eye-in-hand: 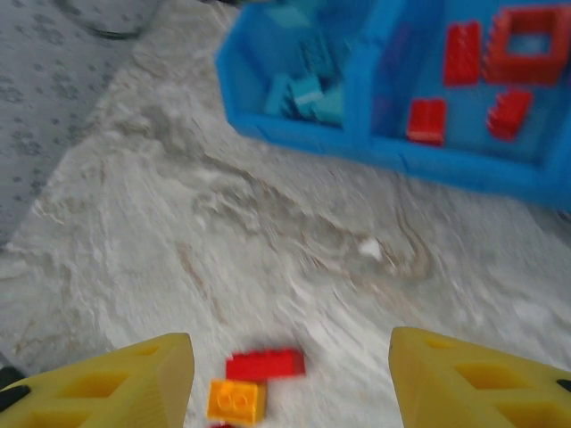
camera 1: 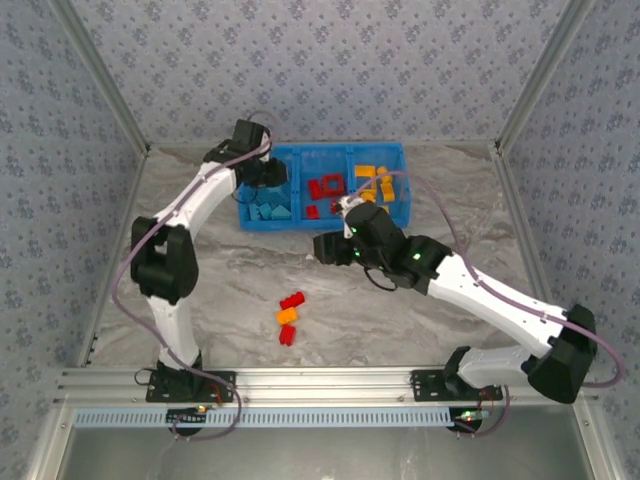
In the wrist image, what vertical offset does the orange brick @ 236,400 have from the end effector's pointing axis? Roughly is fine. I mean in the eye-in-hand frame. Down 20 cm.
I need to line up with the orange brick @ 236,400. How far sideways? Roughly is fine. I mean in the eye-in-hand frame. Left 4 cm.
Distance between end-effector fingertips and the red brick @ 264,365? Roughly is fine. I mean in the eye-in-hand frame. 22 cm.
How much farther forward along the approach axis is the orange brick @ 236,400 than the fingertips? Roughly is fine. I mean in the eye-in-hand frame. 13 cm.
